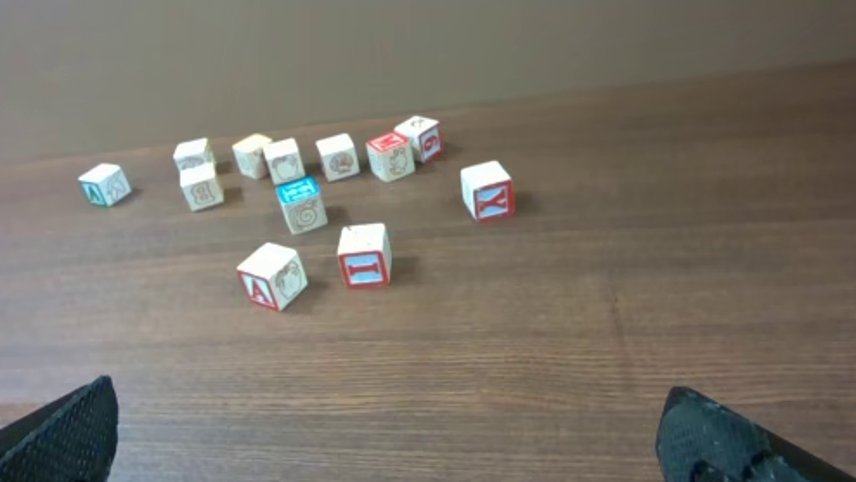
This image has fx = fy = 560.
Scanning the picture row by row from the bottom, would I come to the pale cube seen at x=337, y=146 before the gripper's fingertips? no
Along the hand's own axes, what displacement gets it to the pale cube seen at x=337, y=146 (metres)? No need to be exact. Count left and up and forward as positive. [+0.05, -0.09, +0.40]
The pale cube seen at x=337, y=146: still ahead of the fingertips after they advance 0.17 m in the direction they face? yes
